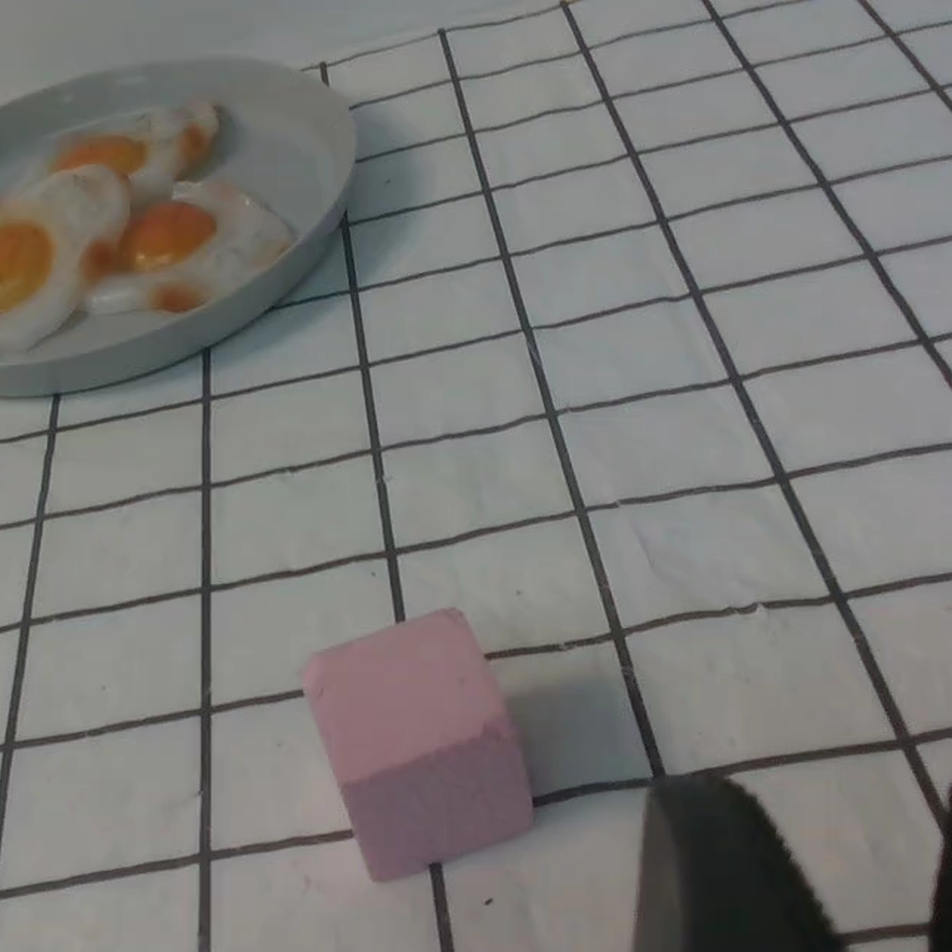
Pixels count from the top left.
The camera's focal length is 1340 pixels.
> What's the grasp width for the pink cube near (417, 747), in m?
0.035
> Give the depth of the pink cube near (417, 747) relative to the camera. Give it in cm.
25.0
